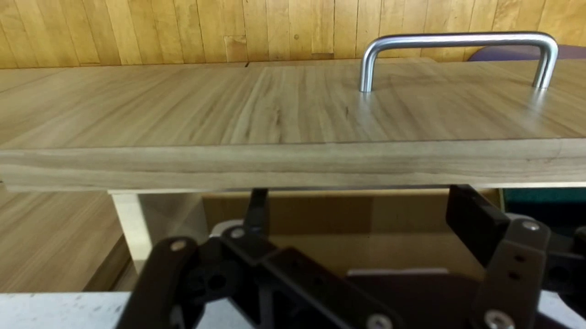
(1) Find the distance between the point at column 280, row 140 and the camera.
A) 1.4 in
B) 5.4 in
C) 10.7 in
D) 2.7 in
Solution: B)
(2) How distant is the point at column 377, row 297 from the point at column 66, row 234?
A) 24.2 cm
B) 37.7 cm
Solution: A)
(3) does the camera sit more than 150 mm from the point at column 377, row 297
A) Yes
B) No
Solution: B)
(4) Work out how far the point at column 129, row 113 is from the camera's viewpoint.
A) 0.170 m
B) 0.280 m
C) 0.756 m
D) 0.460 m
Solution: A)
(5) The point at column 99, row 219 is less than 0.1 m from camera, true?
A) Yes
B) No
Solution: B)
